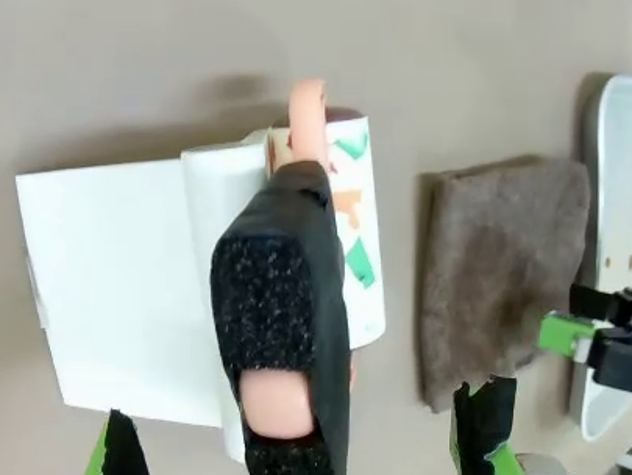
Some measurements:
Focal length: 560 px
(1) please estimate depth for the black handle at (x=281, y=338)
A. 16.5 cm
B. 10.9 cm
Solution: B.
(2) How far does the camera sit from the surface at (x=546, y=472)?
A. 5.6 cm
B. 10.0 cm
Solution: B.
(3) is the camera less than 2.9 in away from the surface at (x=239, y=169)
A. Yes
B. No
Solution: B.
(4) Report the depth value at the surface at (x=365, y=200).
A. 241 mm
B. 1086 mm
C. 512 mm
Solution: A.
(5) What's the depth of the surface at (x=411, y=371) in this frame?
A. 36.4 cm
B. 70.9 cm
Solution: A.
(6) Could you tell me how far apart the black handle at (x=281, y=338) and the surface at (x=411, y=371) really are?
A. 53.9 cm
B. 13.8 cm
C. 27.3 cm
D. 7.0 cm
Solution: C.
